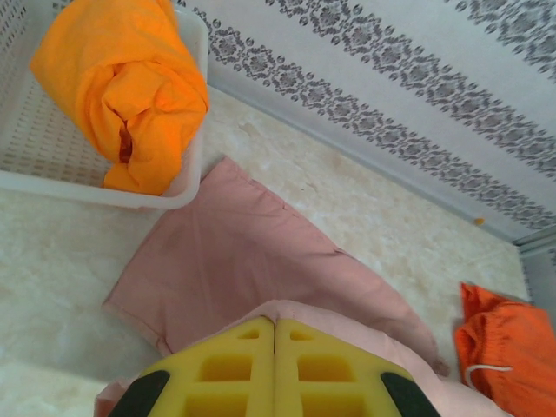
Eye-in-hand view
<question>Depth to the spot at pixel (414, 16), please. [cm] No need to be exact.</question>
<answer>50 cm</answer>
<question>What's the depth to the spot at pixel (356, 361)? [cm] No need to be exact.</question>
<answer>7 cm</answer>
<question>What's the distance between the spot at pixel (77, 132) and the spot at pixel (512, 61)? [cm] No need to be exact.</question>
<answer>65 cm</answer>
